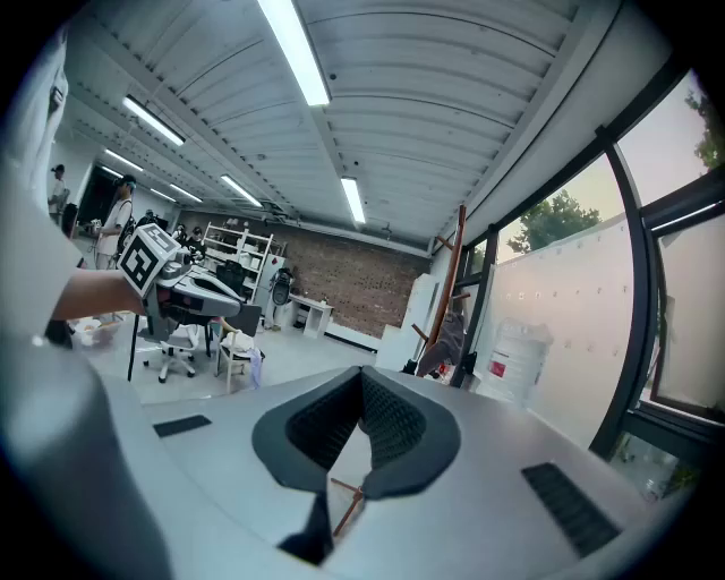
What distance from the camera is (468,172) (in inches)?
63.26

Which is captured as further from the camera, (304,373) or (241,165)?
(241,165)

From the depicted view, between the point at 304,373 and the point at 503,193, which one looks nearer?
the point at 503,193

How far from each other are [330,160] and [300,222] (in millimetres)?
2605

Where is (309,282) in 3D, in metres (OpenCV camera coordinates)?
(-1.344, -0.076, 4.150)

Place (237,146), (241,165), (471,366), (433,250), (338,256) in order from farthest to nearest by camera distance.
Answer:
1. (338,256)
2. (433,250)
3. (241,165)
4. (237,146)
5. (471,366)

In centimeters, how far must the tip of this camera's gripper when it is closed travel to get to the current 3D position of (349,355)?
350.6

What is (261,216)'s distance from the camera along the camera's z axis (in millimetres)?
4296

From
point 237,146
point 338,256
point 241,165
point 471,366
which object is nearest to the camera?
point 471,366

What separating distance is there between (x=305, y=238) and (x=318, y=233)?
385 millimetres

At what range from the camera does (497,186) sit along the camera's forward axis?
1.377 metres

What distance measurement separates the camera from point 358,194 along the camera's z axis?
89.23 inches

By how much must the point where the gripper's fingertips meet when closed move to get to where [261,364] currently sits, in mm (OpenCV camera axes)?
(-924, 659, 1234)

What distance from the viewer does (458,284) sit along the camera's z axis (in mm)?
2693

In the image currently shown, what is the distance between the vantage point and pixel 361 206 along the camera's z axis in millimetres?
2616

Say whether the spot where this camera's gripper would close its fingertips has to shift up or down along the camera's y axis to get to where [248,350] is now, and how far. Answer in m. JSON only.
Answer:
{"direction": "down", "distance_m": 0.529}

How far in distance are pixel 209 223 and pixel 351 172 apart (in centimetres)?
517.7

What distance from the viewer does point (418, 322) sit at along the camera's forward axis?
113.36 inches

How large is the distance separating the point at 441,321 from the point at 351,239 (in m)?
3.793

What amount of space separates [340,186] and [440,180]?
1481 mm

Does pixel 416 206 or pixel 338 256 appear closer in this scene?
pixel 416 206

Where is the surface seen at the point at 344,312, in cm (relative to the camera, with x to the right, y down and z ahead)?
(-45.0, 62.5, 401.0)

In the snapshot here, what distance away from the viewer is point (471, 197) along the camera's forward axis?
1.828 m

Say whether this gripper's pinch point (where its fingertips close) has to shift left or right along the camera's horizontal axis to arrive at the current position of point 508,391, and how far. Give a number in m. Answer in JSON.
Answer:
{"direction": "right", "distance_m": 0.606}

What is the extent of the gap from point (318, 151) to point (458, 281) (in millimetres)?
2944

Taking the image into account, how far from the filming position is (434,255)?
3.848 meters

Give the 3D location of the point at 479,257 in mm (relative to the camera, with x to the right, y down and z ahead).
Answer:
(1735, -420, 2275)
